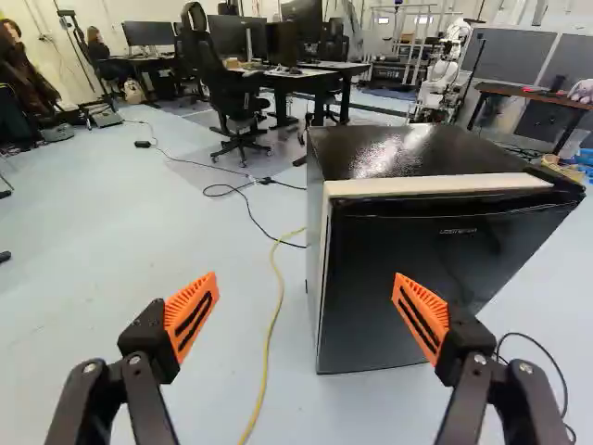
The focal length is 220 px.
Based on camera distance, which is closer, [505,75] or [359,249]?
[359,249]

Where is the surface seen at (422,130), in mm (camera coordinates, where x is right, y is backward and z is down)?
(334, -623, -288)

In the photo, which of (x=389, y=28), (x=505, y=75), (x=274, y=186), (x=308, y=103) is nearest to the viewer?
(x=274, y=186)

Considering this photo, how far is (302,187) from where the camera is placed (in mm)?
1957

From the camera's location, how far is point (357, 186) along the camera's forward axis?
39.1 cm

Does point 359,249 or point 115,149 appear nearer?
point 359,249

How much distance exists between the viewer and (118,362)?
0.11 m

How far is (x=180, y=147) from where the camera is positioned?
2688 mm

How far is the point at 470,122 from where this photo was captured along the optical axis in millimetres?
2660

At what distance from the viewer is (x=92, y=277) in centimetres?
120.8

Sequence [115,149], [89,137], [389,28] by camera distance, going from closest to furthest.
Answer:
[115,149], [89,137], [389,28]

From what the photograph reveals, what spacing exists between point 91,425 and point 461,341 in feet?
0.55

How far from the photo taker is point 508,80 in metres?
2.40

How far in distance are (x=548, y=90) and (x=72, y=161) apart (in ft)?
17.41

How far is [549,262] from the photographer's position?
4.274ft

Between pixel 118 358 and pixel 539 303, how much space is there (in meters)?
1.98

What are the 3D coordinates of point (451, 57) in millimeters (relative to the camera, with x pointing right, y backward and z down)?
(1439, -2123, -1709)

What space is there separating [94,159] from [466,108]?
442.4 cm

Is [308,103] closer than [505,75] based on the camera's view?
No

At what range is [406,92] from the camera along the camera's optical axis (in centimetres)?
479.9

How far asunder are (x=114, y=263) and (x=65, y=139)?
325.8 centimetres

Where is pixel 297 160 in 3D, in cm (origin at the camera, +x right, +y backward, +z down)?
(-7.9, -236.2, -75.5)

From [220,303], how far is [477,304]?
40.17 inches
